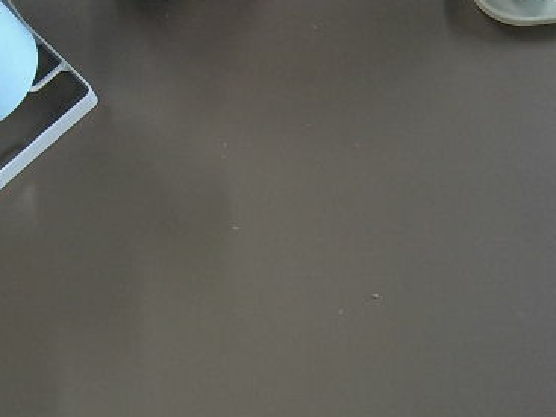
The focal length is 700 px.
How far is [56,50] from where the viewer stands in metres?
0.452

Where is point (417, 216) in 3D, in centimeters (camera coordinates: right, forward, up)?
(8.2, 41.5, -0.5)

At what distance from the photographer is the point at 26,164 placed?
429mm

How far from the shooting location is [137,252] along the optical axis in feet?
1.357

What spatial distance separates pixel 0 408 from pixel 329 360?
0.185m

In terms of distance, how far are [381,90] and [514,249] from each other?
4.96 inches

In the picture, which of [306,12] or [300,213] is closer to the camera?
[300,213]

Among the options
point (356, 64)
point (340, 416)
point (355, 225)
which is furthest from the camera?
point (356, 64)

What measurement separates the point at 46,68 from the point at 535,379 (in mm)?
342

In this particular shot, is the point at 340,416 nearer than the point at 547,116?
Yes

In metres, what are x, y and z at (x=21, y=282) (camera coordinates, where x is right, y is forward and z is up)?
(-0.148, 0.411, -0.043)

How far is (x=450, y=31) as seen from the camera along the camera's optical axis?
1.473ft

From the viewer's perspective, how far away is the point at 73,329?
40.2cm

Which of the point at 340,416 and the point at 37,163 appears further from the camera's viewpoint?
the point at 37,163

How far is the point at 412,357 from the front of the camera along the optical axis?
0.392 m

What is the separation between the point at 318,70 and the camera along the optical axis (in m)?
0.444

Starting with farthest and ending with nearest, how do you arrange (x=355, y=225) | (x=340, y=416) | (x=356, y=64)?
(x=356, y=64)
(x=355, y=225)
(x=340, y=416)

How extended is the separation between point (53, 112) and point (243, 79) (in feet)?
0.381

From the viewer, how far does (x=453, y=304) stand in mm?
400

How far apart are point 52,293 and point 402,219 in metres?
0.208

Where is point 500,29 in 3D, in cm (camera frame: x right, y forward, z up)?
(14.0, 44.8, 11.2)

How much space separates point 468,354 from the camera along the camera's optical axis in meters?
0.391
